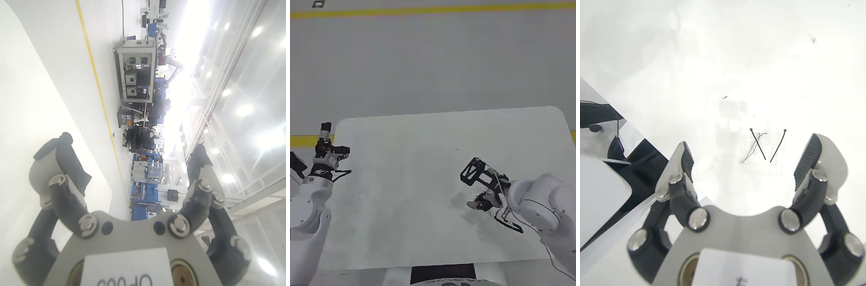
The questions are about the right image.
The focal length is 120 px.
is point (832, 11) nearer to camera compared to point (803, 171)

no

Can you tell how far point (779, 167) is from the camera?

276 mm

Tell me how far into the scene point (633, 25) sits, measured from the camera.

265 mm

please estimate depth for point (799, 101)

228 mm

Need to know the nearer one: point (619, 139) or point (658, 28).

point (658, 28)

